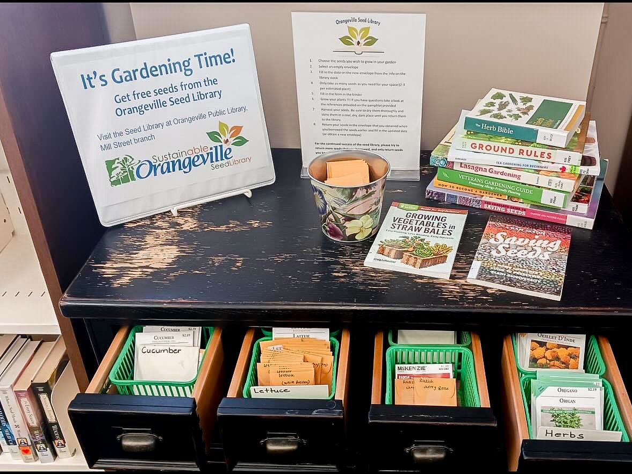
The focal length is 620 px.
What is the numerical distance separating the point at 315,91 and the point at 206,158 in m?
0.25

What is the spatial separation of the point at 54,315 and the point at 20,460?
1.30ft

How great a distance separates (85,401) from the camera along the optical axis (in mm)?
956

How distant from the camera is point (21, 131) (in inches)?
40.6

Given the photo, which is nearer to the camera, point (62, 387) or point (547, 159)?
point (547, 159)

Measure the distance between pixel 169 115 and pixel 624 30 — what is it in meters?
1.01

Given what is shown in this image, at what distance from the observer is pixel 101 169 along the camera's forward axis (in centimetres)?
113

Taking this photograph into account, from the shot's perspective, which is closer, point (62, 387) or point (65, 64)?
point (65, 64)

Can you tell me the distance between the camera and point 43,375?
128 centimetres

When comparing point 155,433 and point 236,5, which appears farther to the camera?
point 236,5

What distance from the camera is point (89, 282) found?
106 cm

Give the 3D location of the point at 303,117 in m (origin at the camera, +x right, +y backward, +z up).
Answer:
(-0.03, -1.26, 0.24)

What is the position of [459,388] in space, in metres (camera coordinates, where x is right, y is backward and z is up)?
(0.25, -1.05, -0.26)

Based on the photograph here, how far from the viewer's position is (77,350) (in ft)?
3.95

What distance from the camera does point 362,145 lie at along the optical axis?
1263 mm

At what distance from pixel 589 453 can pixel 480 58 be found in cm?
82

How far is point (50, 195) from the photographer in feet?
3.68

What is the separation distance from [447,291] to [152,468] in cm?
56

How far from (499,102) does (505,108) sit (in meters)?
0.03

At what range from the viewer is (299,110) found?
4.10ft

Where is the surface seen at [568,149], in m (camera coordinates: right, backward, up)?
(0.44, -1.06, 0.15)
